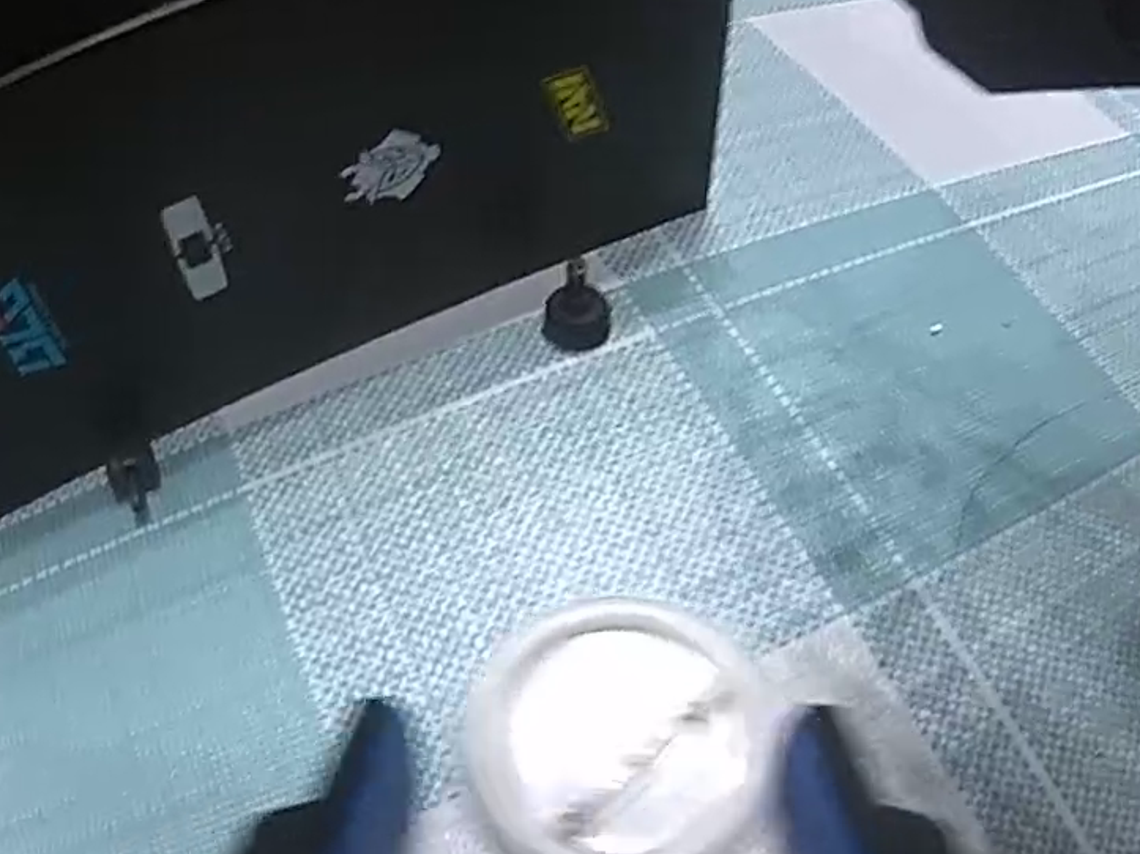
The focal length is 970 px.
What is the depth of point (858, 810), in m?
0.092
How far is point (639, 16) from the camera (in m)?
0.138
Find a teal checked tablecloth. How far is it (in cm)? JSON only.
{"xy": [986, 429], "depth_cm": 15.5}
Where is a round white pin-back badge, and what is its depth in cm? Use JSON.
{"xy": [617, 755], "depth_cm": 11.9}
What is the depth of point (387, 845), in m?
0.106
